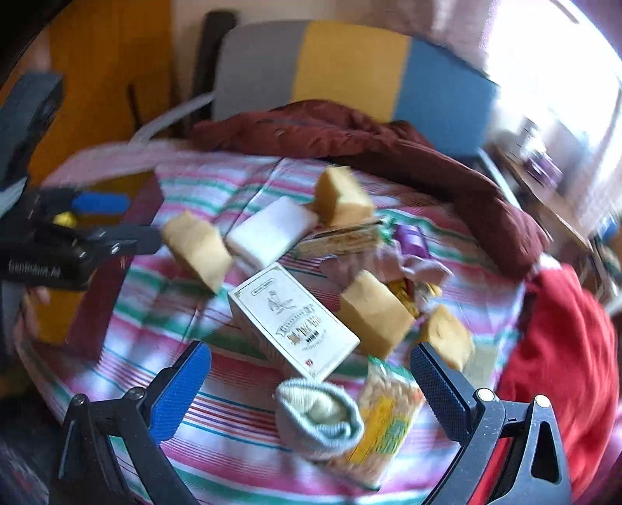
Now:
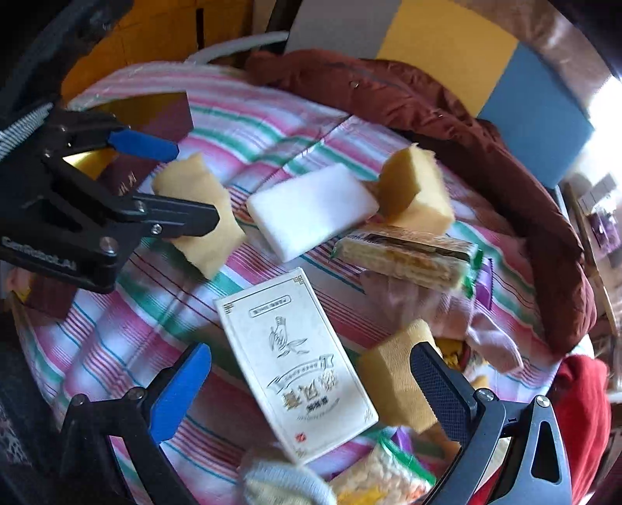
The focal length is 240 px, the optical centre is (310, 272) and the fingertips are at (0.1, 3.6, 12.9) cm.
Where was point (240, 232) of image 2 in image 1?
[227, 255]
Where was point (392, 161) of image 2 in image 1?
[319, 182]
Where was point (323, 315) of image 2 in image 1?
[297, 284]
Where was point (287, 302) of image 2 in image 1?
[273, 281]
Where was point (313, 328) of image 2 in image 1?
[294, 292]
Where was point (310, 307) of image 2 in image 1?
[288, 281]
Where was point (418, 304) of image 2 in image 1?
[360, 263]
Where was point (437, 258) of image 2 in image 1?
[360, 229]
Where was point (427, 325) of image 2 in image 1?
[370, 274]
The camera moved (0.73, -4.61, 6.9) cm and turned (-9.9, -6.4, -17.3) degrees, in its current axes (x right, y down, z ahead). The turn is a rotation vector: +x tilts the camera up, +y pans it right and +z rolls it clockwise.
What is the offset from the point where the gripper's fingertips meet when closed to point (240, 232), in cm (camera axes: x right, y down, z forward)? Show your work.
Same point in image 1: (227, 255)
Lens distortion: small
Without the rotation = (227, 255) rotated by (9.9, 6.4, 17.3) degrees = (268, 194)
Shift in y = 194 - 232 = -38 px
Pixels from centre = 194 - 272 = -78 px
Depth = (focal length * move down - pixels from centre * move ahead) / shift = (240 * (-4.61) - (-78) * 6.9) / (-38) = (-1106.4 - (-538.2)) / (-38) = -568.2 / (-38) = 15.0 cm
Right of the camera ~ -4.6 cm
Down from the camera ~ -2.7 cm
From the fingertips = (right, down, depth) - fingertips = (-4.6, -2.7, 15.0) - (0.1, 3.6, 12.9) = (-4.7, -6.3, 2.1) cm
If I closed now, would that point be between the fingertips? no
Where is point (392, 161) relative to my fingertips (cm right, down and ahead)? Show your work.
Same point in image 1: (319, 182)
Lens distortion: too large to triangulate
Depth by eye ~ 19.6 cm
Right of the camera ~ 7.7 cm
Down from the camera ~ -10.3 cm
From the fingertips = (right, down, depth) - fingertips = (7.7, -10.3, 19.6) - (0.1, 3.6, 12.9) = (7.6, -13.9, 6.7) cm
If I closed now, would that point be between the fingertips? no
